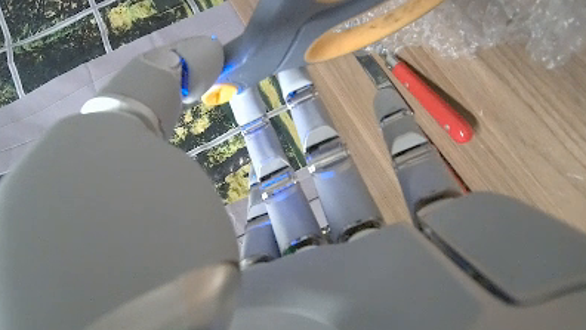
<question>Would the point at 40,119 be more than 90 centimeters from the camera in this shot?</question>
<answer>No.</answer>
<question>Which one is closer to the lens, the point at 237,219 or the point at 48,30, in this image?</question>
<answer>The point at 237,219.</answer>
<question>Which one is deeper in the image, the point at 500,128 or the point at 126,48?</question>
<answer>The point at 126,48.</answer>
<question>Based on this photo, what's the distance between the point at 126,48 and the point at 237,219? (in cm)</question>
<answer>~40.9 centimeters.</answer>
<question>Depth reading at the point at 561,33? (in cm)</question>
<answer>~17.9 centimeters.</answer>
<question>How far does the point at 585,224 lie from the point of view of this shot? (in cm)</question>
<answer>~24.5 centimeters.</answer>
